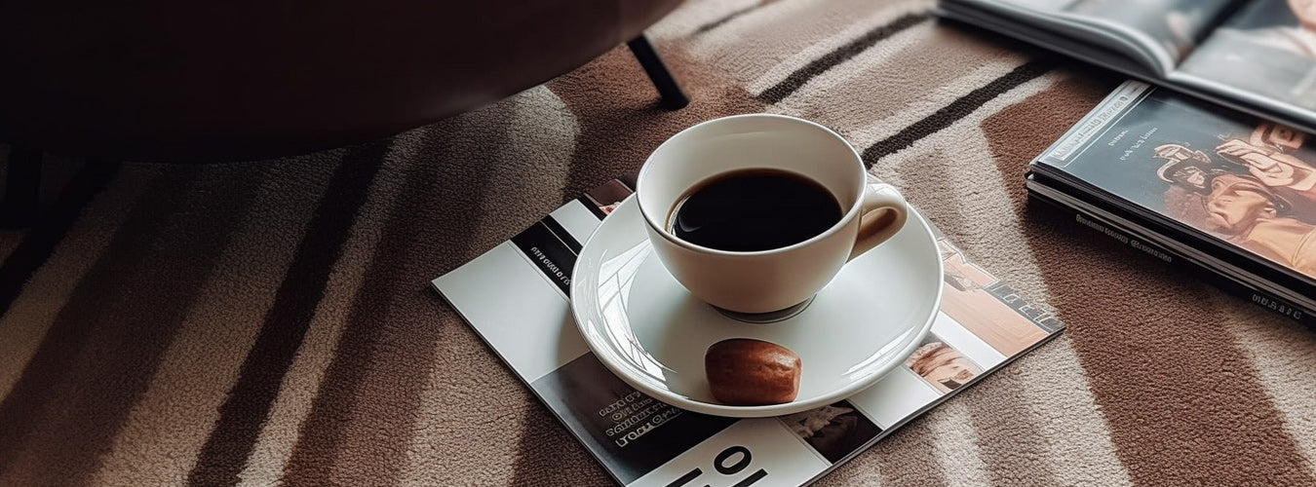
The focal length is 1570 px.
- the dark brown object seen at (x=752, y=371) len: 1.5 inches
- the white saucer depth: 25.9 inches
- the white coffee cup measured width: 3.1 inches
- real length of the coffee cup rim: 3.5 inches
